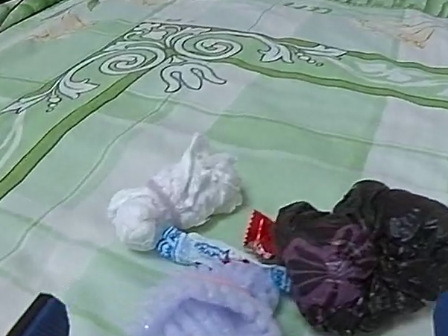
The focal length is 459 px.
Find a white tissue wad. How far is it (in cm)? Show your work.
Location: (174, 196)
Opposite edges: (121, 241), (233, 158)
Size in the image = √((233 - 121)² + (241 - 158)²) = 139 px
Physical size ≈ 8.0 cm
Depth = focal length × physical size / size in the image = 459 × 8.0 / 139 = 26.4 cm
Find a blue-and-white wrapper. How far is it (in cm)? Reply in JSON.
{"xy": [203, 253], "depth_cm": 23.0}
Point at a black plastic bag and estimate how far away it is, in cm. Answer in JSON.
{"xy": [369, 255], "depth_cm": 19.2}
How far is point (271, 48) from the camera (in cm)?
48.9
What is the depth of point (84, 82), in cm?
42.7
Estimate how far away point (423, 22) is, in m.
0.58
